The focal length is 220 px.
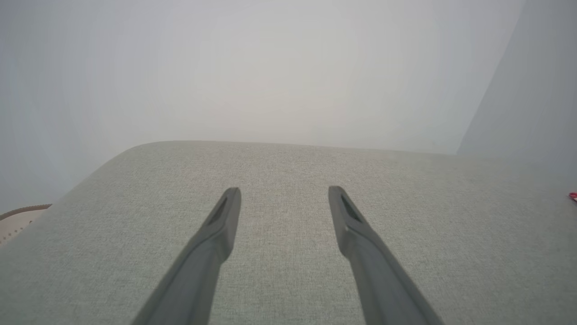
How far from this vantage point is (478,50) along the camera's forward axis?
2.000ft

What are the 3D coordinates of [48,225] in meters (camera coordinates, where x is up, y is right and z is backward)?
(-0.068, -0.316, -0.270)

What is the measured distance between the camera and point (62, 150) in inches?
27.82

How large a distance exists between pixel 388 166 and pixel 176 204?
14.90 inches

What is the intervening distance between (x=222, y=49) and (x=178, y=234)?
0.523m

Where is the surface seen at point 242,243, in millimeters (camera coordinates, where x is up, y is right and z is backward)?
(-82, -53, -252)

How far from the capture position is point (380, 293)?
6.0 centimetres

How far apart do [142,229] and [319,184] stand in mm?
252

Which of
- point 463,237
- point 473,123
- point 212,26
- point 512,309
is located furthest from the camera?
point 473,123

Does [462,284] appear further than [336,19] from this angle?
No

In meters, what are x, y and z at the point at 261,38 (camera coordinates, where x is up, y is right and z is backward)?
(0.357, -0.074, -0.574)

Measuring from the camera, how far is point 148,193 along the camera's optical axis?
324mm

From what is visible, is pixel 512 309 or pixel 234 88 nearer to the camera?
pixel 512 309

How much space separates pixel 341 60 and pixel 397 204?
0.464 metres

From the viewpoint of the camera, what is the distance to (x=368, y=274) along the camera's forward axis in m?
0.066

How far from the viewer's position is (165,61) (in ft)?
1.947

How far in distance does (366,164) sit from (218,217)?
0.386 m

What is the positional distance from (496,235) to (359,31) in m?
0.555

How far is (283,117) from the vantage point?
68.9 cm

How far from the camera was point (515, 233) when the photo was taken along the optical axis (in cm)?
29.0

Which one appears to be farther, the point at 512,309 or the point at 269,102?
the point at 269,102

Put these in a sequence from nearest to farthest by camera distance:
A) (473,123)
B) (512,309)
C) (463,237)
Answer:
(512,309) < (463,237) < (473,123)

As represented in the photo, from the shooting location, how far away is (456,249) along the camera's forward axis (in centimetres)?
26.3
